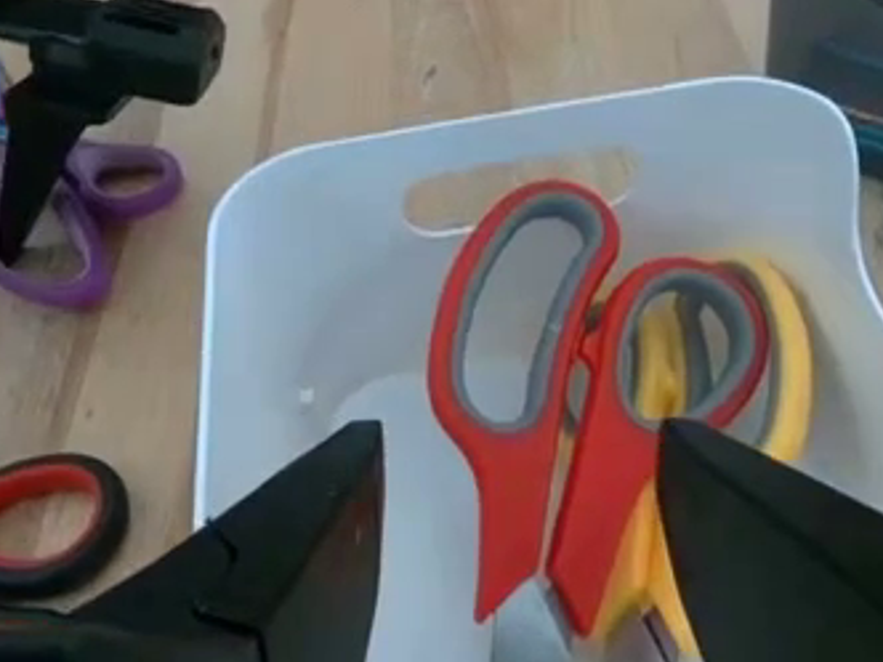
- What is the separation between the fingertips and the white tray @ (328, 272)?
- 4.4 inches
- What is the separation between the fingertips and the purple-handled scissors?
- 9.7 inches
